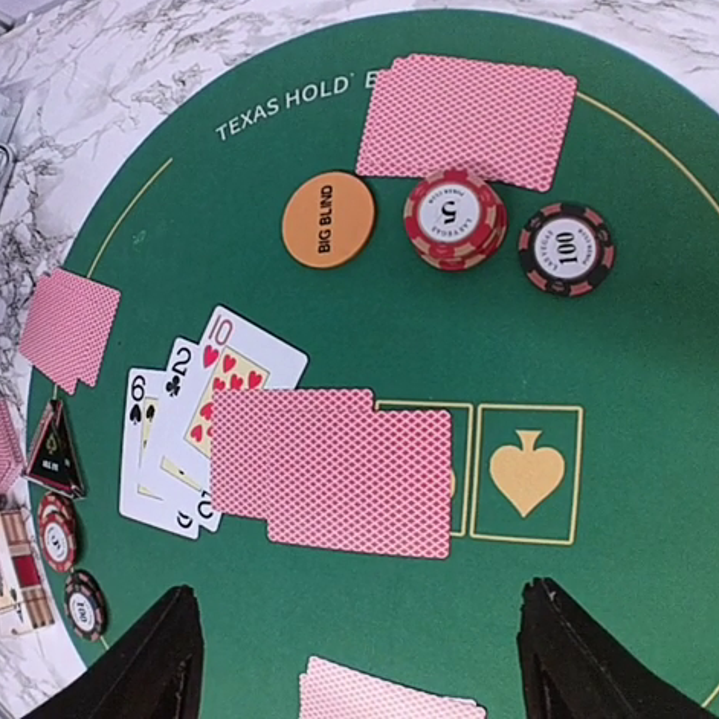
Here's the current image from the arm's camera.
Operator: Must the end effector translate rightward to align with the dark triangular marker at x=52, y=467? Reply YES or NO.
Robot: NO
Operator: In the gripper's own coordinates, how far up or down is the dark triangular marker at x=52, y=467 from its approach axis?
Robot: 4.6in down
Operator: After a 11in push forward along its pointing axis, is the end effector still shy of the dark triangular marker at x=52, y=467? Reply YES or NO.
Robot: NO
